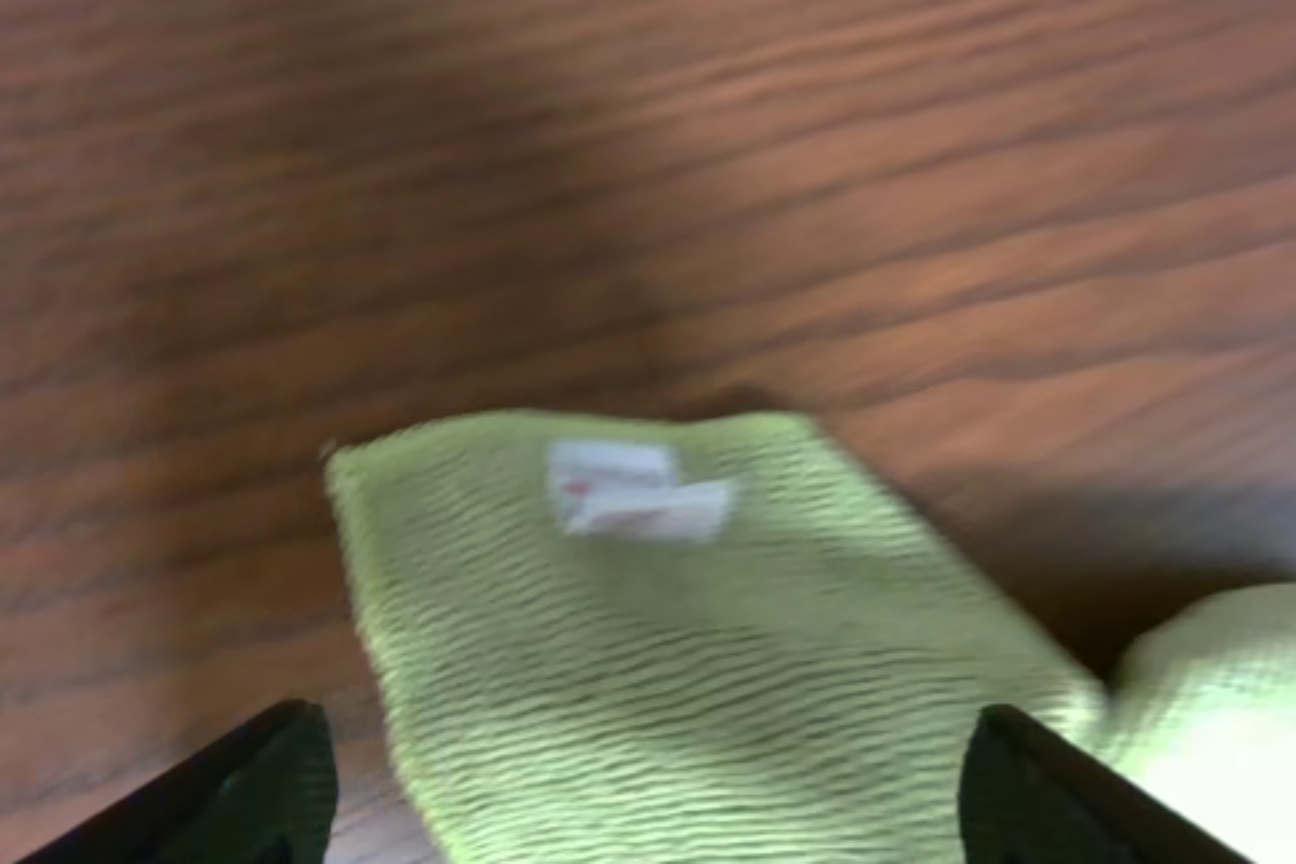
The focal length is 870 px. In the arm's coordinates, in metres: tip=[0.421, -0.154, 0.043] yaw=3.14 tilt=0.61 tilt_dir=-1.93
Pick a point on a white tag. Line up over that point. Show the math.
White tag: at (684, 510)
Where the gripper would land: (586, 701)
Gap right in the image ≈ 0.017 m
Gap up in the image ≈ 0.028 m
Image right, in the arm's axes = (cos(yaw), sin(yaw)) = (cos(3.14), sin(3.14)) = (-1.000, 0.002)
Image up, in the arm's axes = (-sin(yaw), cos(yaw)) = (-0.002, -1.000)
Move = gap right × image right + gap up × image up = 0.017 × (-1.000, 0.002) + 0.028 × (-0.002, -1.000) = (-0.017, -0.028) m
Goal = tip + move = (0.421, -0.154) + (-0.017, -0.028) = (0.404, -0.182) m
Length of the move = √((-0.017)² + (-0.028)²) = 0.033 m
Already lined up (within 0.02 m)? 0.033 ≥ 0.02, so no
